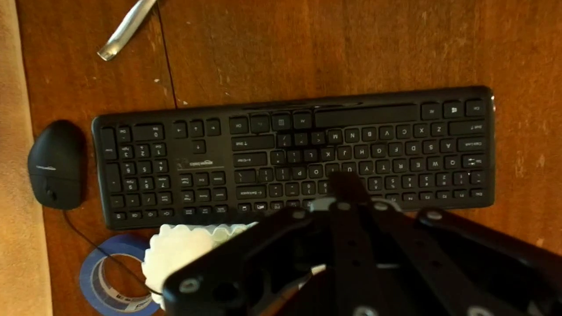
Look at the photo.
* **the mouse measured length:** 10.4 cm
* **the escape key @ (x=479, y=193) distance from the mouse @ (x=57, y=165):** 47.7 cm
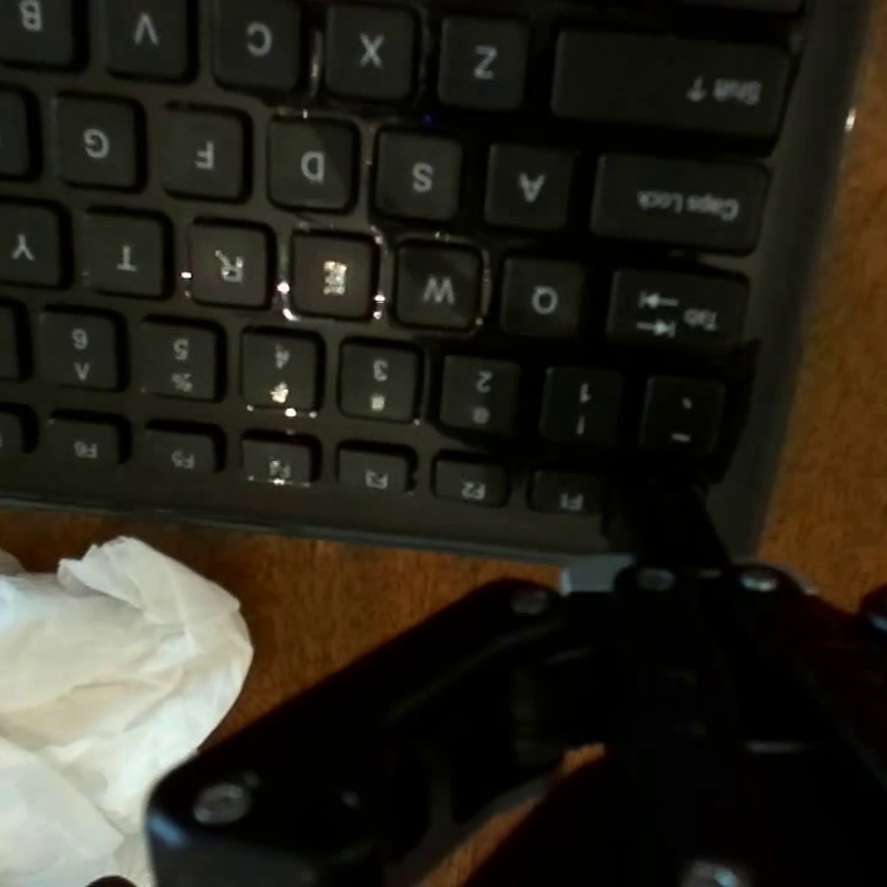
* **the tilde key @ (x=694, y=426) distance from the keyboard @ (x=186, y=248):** 9.8 cm
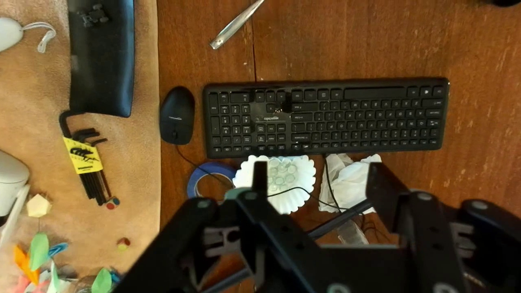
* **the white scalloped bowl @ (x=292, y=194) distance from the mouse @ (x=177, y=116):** 25.7 cm
